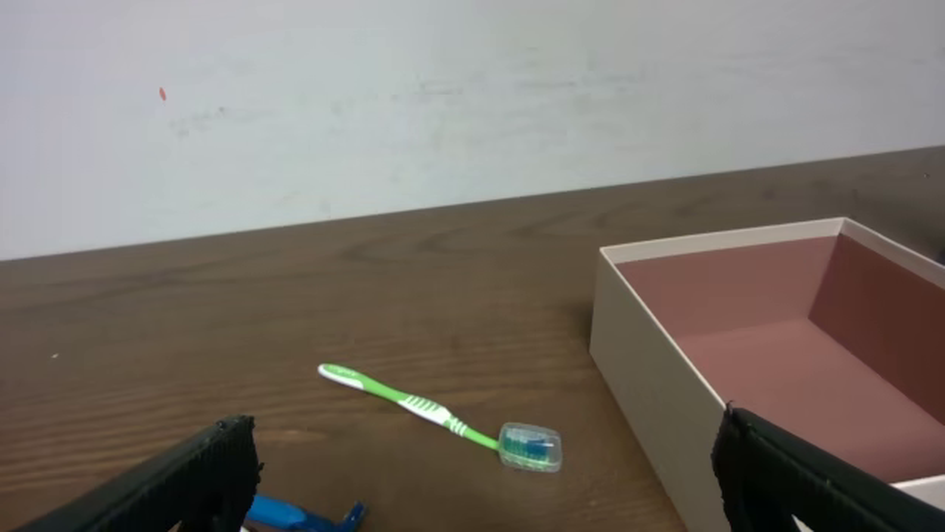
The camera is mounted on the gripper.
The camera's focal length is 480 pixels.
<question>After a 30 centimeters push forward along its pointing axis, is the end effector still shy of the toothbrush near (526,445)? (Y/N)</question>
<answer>N</answer>
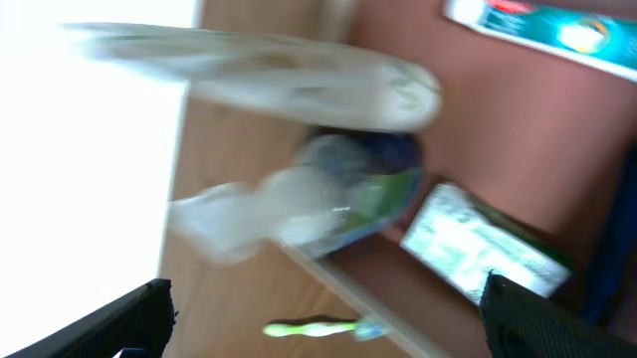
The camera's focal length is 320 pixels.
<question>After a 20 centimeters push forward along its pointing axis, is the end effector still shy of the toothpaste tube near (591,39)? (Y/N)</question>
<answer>N</answer>
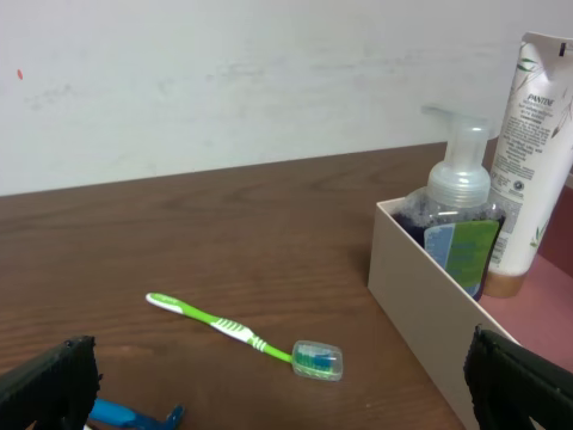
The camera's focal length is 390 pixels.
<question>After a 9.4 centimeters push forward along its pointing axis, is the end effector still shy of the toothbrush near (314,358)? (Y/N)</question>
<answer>Y</answer>
